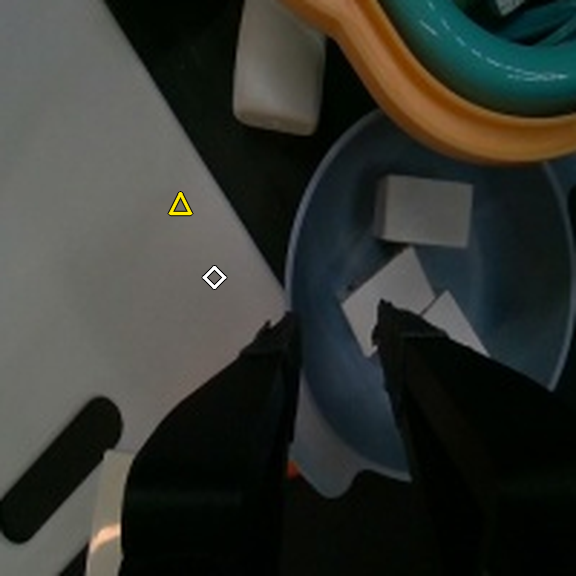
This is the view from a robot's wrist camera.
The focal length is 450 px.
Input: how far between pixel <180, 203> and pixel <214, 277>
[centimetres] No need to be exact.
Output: 3
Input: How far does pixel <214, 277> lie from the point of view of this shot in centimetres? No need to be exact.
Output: 22
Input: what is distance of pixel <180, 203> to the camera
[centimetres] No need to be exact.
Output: 22
